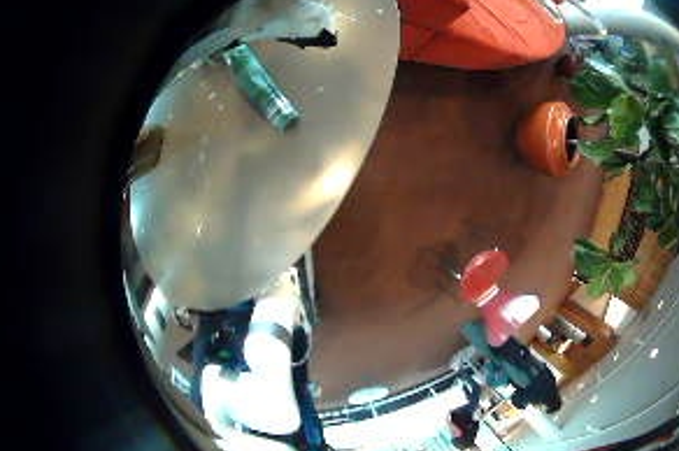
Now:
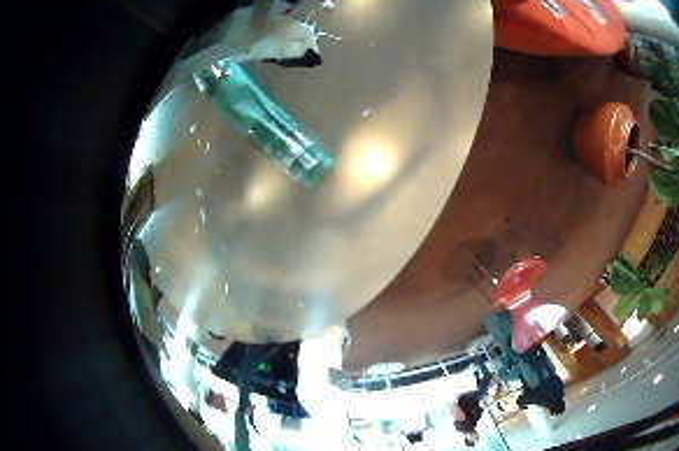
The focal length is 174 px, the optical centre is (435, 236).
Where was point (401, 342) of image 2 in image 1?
[378, 365]
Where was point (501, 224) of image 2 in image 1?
[459, 226]
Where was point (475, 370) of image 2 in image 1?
[463, 385]
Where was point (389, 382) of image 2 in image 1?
[375, 410]
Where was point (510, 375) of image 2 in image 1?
[499, 382]
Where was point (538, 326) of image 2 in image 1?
[512, 320]
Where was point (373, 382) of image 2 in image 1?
[357, 412]
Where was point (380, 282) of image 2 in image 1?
[323, 216]
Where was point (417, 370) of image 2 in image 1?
[402, 394]
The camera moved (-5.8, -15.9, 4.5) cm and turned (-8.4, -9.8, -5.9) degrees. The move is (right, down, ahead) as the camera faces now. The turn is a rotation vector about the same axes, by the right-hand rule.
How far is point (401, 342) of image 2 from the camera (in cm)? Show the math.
Match in image 1: (378, 365)
Lens distortion: too large to triangulate
Depth ≈ 194.1 cm
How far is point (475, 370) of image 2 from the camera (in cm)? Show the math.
Match in image 1: (463, 385)
Lens distortion: too large to triangulate
Depth ≈ 263.9 cm
